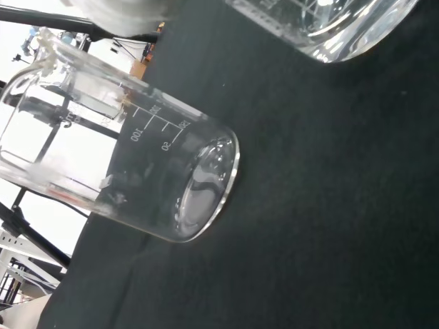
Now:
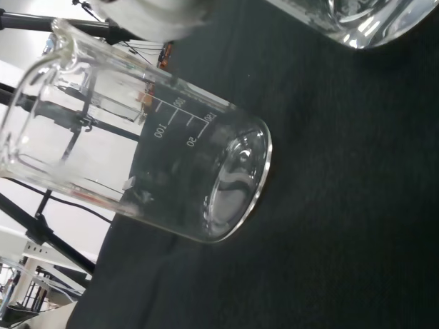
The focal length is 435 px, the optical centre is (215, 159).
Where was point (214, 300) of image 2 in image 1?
[179, 295]
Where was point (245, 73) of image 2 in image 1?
[222, 82]
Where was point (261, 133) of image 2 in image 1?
[230, 141]
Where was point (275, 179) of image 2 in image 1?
[240, 186]
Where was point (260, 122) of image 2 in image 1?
[230, 132]
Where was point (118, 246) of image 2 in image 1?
[94, 242]
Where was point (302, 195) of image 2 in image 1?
[262, 202]
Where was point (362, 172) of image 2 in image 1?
[313, 184]
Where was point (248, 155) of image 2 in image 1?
[219, 160]
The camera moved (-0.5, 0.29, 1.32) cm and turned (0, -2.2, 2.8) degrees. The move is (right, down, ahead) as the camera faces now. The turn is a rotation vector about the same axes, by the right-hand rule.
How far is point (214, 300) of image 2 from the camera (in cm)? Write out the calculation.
Same point in image 1: (179, 295)
Lens distortion: small
With the camera's turn undone = (179, 295) rotated by (0, 2.2, -2.8) degrees = (202, 296)
Shift in x = 202 - 214 = -12 px
Pixels from centre = 202 - 215 = -13 px
Depth = (focal length * move right - pixels from centre * move ahead) / shift = (435 * (-0.5) - (-13) * 1.32) / (-12) = (-217.5 - (-17.16)) / (-12) = -200.34 / (-12) = 16.7 cm
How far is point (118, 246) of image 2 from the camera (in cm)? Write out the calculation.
Same point in image 1: (94, 242)
Lens distortion: small
With the camera's turn undone = (94, 242) rotated by (0, 2.2, -2.8) degrees = (116, 247)
Shift in x = 116 - 118 = -2 px, too small to triangulate
Estimated depth: about 38.4 cm
